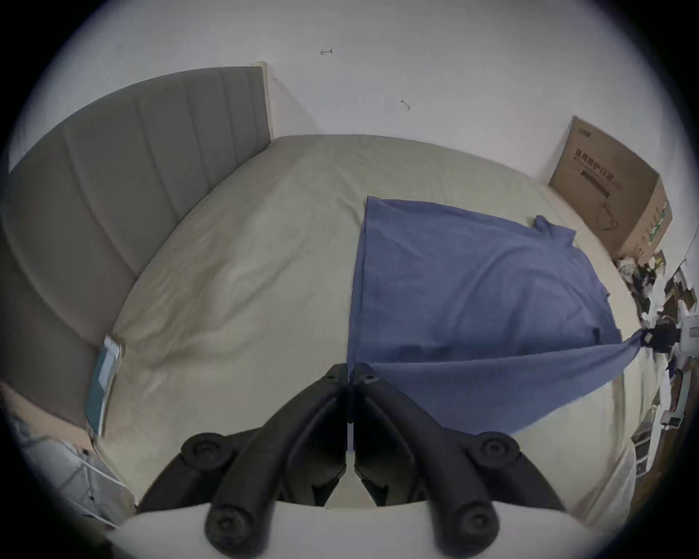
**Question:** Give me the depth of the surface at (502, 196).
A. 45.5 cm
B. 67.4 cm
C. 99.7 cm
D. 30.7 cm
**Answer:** A

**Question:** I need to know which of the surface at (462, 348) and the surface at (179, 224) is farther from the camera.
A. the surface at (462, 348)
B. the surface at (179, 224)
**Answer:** B

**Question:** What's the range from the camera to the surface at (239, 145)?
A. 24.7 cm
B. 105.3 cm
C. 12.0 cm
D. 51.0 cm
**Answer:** D

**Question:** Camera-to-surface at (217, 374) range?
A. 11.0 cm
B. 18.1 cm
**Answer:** B

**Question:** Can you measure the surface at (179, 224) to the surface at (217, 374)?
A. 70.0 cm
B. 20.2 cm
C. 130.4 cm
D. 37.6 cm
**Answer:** D

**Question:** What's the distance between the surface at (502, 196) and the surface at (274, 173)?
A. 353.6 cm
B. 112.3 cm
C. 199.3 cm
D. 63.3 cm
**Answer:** D

